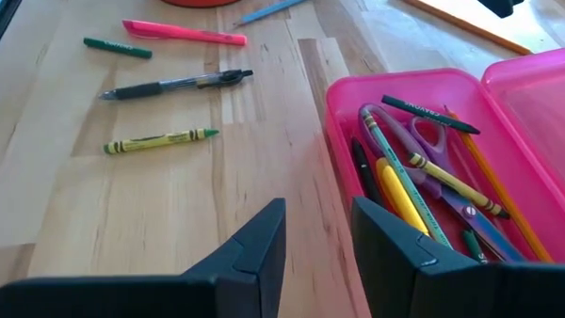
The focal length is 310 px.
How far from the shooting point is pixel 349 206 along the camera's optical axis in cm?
22.9

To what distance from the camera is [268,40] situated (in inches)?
13.31

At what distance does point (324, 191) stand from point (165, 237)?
0.400 ft

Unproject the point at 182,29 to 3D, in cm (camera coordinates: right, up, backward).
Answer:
(-10.8, 14.0, -33.0)

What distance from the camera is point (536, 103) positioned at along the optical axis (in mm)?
300

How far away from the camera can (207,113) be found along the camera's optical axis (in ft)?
0.91

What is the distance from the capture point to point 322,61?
1.057ft

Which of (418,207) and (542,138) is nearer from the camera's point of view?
(418,207)

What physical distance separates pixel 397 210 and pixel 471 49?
0.792 feet

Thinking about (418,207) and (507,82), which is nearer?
(418,207)

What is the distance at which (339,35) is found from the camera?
0.35 meters

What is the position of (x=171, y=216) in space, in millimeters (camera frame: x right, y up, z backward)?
(-81, -42, -224)

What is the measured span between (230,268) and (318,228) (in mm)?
171

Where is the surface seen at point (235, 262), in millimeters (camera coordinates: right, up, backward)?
(-9, -21, -62)

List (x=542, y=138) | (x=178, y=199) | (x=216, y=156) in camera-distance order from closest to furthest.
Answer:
(x=178, y=199) → (x=216, y=156) → (x=542, y=138)

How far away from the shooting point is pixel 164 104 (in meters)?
0.28

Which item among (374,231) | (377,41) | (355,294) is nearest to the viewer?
(374,231)

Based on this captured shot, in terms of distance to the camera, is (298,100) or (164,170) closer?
(164,170)

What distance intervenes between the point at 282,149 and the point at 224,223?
79mm

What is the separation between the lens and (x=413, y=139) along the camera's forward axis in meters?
0.25

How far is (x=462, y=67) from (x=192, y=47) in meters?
0.29

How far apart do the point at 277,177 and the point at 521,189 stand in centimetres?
19.0

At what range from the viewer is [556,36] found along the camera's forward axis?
1.193ft
